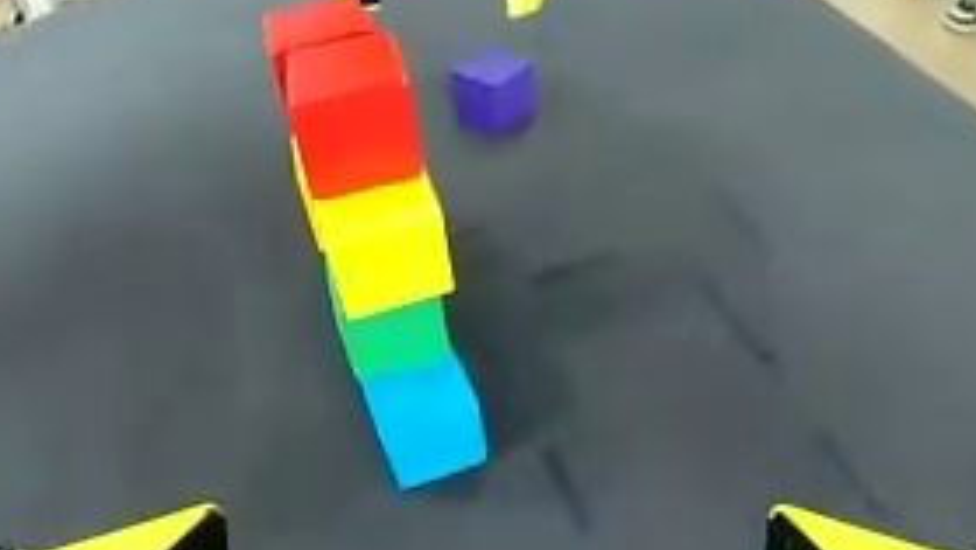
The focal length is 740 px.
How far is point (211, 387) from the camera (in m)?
0.258
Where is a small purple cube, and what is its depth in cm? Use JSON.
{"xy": [494, 89], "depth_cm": 34.2}
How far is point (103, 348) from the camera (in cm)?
27.6
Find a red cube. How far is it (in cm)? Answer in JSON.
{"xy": [348, 92], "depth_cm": 17.1}
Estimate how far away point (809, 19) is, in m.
0.427
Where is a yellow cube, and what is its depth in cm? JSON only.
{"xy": [379, 239], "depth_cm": 18.2}
